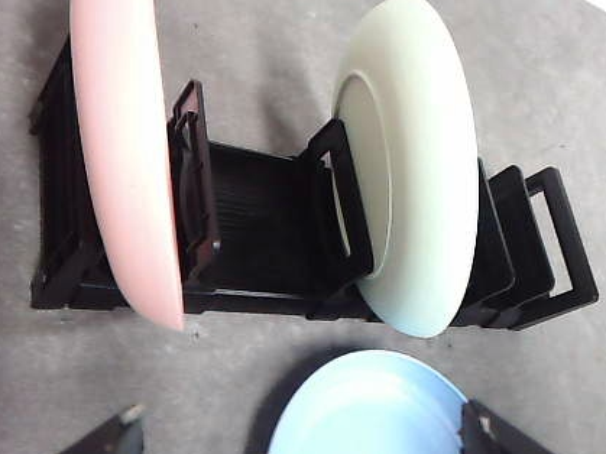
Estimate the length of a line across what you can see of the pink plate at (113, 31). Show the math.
Actual span ≈ 3.1 cm
Opposite edges: (79, 129), (166, 120)
Span in the image = √((166 - 79)² + (129 - 120)²) = 87 px
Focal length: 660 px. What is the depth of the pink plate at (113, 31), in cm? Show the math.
Distance from the camera = focal length · actual span / span in the image = 660 · 3.1 / 87 = 23.5 cm
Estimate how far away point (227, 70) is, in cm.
49.0
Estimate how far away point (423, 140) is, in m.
0.309
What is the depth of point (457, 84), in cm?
30.5
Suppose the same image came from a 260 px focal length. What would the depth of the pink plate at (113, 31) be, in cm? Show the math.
Distance from the camera = focal length · actual span / span in the image = 260 · 3.1 / 87 = 9.3 cm
